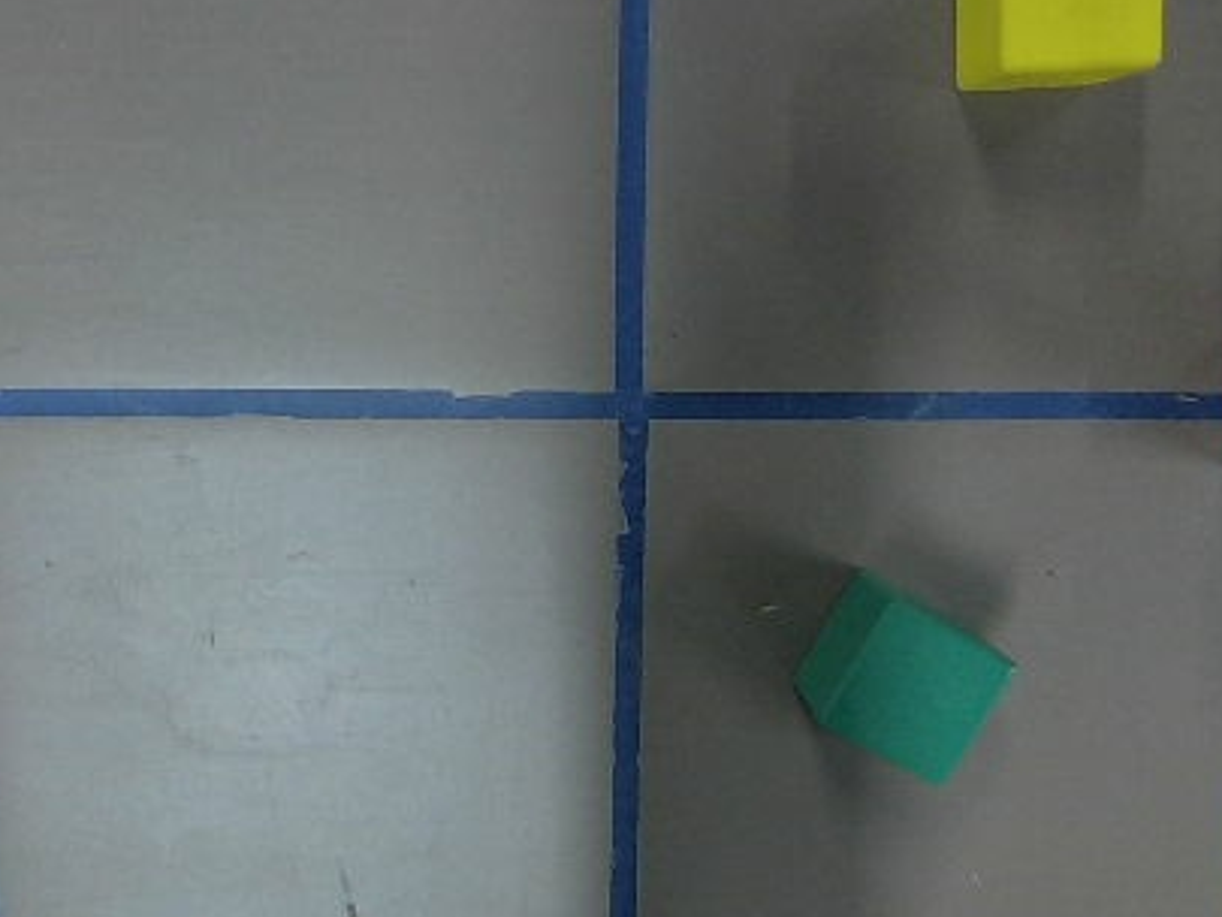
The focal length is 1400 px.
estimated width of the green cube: 6 cm
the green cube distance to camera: 46 cm
